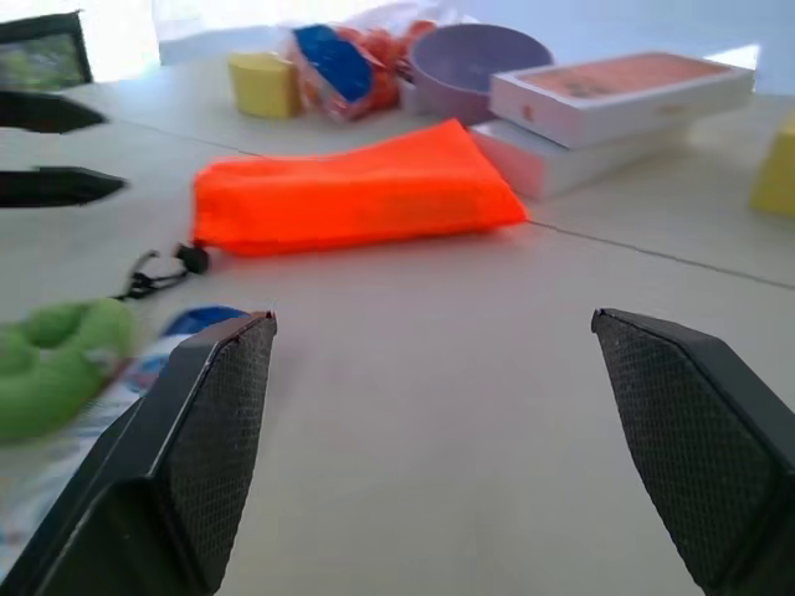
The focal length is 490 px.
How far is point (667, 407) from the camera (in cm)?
7.5
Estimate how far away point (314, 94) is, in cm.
49.0
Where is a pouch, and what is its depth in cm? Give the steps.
Pixel: (354, 186)
Opposite edges: (192, 208), (497, 172)
Span in pixels = √((497 - 192)² + (208 - 172)²) = 307 px
Physical span ≈ 19.1 cm
Depth = focal length × physical span / span in pixels = 490 × 19.1 / 307 = 30.5 cm
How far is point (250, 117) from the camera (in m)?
0.543
